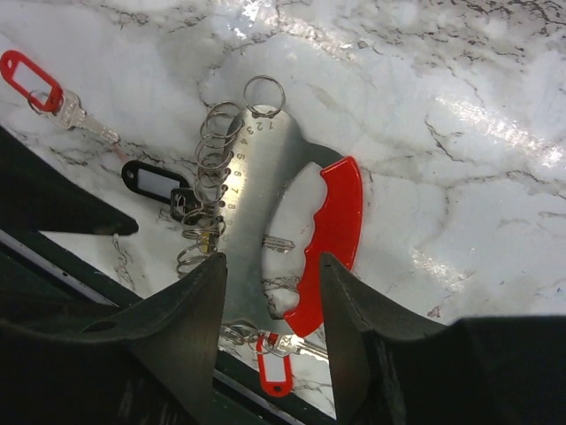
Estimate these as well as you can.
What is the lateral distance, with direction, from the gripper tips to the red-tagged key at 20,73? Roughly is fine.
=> Estimate: 17 centimetres left.
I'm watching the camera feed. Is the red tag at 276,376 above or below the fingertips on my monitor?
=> The red tag at 276,376 appears below the fingertips in the image.
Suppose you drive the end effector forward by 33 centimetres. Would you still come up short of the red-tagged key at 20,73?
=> no
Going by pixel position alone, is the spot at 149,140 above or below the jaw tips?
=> In the photo, the spot at 149,140 is above the jaw tips.
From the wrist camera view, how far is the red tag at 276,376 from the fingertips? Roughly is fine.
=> The fingertips are 13 centimetres from the red tag at 276,376.
